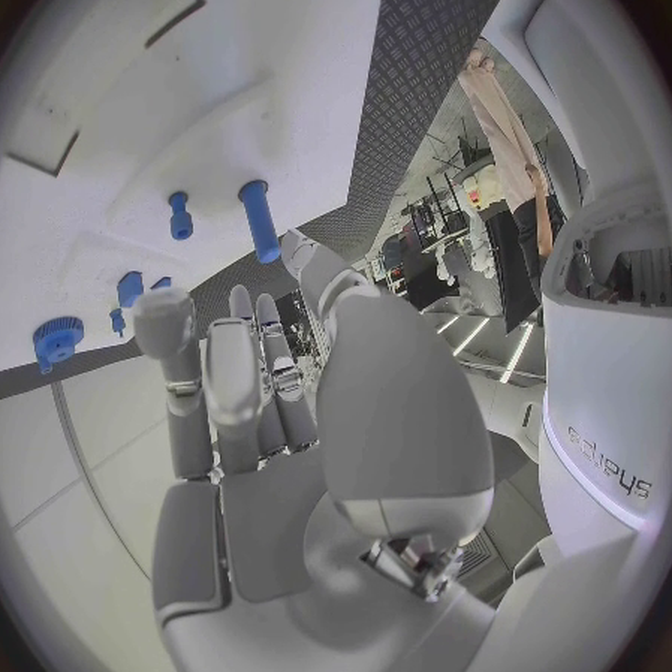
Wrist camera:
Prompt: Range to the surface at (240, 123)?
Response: about 0.069 m

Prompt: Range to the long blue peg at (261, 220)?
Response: about 0.113 m

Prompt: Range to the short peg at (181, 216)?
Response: about 0.082 m

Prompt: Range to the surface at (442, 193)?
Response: about 2.025 m

